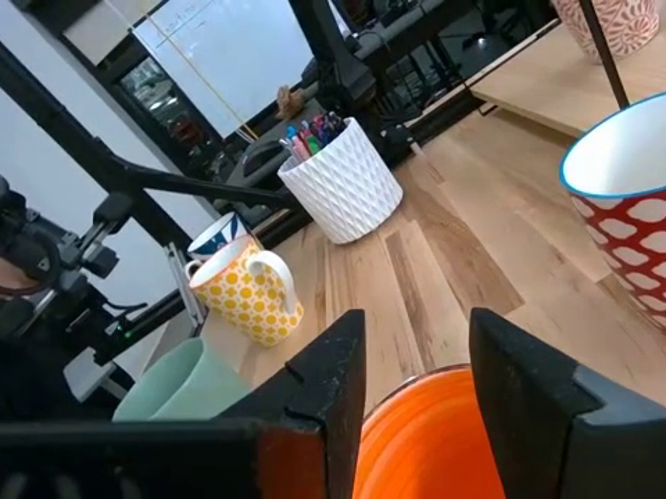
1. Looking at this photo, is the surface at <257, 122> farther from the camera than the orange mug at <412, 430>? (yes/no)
Yes
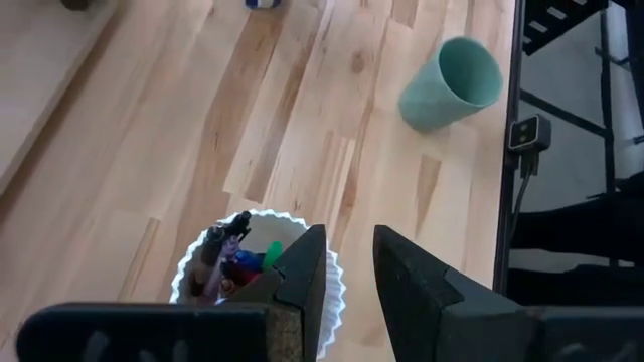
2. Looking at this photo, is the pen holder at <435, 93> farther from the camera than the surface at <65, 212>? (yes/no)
Yes
